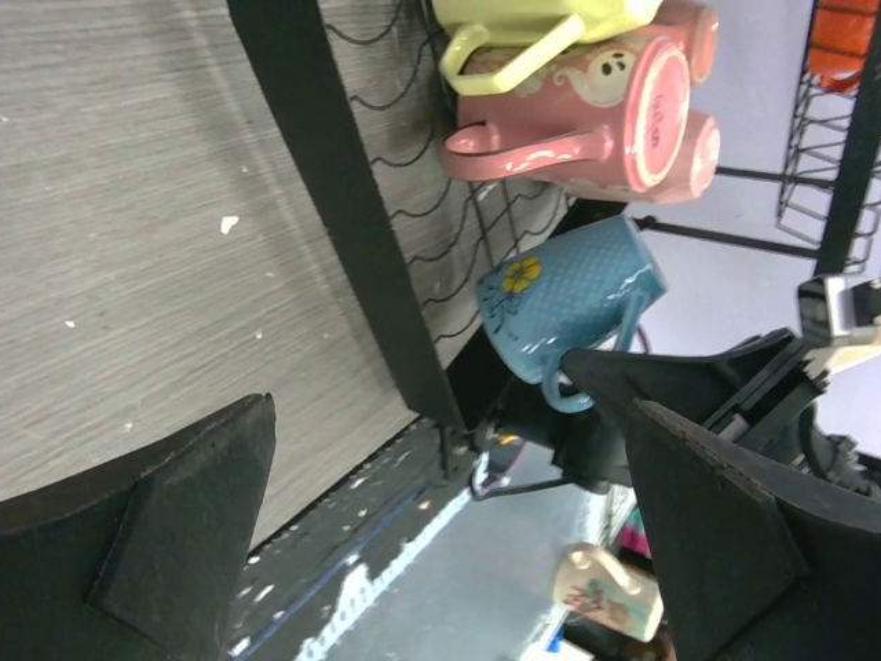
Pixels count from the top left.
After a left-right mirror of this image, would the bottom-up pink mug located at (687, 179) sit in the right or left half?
Left
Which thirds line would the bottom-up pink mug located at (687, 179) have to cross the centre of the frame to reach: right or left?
Left
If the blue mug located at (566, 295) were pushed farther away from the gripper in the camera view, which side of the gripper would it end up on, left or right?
Right
